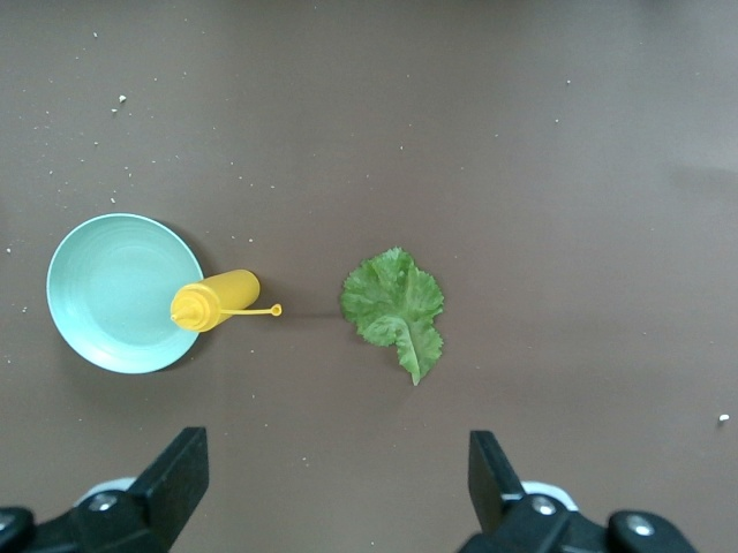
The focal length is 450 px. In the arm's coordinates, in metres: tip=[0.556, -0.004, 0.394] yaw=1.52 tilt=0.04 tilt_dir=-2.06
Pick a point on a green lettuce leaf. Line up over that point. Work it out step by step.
Green lettuce leaf: at (390, 298)
Going straight down, the gripper lands at: (371, 295)
Gap right in the image ≈ 0.022 m
Gap up in the image ≈ -0.004 m
Image right, in the arm's axes = (cos(yaw), sin(yaw)) = (cos(1.52), sin(1.52)) = (0.051, 0.999)
Image up, in the arm's axes = (-sin(yaw), cos(yaw)) = (-0.999, 0.051)
Move = gap right × image right + gap up × image up = 0.022 × (0.051, 0.999) + (-0.004) × (-0.999, 0.051) = (0.005, 0.022) m
Goal = tip + move = (0.556, -0.004) + (0.005, 0.022) = (0.561, 0.018) m
Distance to move = √(0.005² + 0.022²) = 0.023 m
Lined up before the move (within 0.02 m)? 0.023 ≥ 0.02, so no
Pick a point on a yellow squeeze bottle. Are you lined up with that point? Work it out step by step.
Yellow squeeze bottle: at (209, 302)
Going straight down, the gripper lands at: (371, 295)
Gap right in the image ≈ -0.147 m
Gap up in the image ≈ 0.015 m
Image right, in the arm's axes = (cos(yaw), sin(yaw)) = (cos(1.52), sin(1.52)) = (0.051, 0.999)
Image up, in the arm's axes = (-sin(yaw), cos(yaw)) = (-0.999, 0.051)
Move = gap right × image right + gap up × image up = -0.147 × (0.051, 0.999) + 0.015 × (-0.999, 0.051) = (-0.022, -0.146) m
Goal = tip + move = (0.556, -0.004) + (-0.022, -0.146) = (0.534, -0.150) m
Distance to move = √((-0.022)² + (-0.146)²) = 0.148 m
Lined up (within 0.02 m)? 0.148 ≥ 0.02, so no
